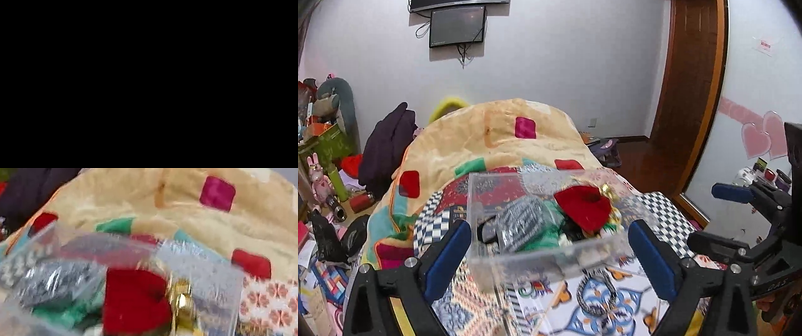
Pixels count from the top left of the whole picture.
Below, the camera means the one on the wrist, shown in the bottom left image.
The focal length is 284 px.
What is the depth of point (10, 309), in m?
0.238
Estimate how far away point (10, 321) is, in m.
0.248
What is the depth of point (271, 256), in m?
0.591
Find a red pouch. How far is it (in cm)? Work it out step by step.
Position in the image: (133, 300)
Opposite edges: (104, 302), (169, 304)
Apparent size = √((169 − 104)² + (304 − 302)²) = 65 px
Real size ≈ 6.3 cm
Depth = focal length × real size / apparent size = 284 × 6.3 / 65 = 27.5 cm
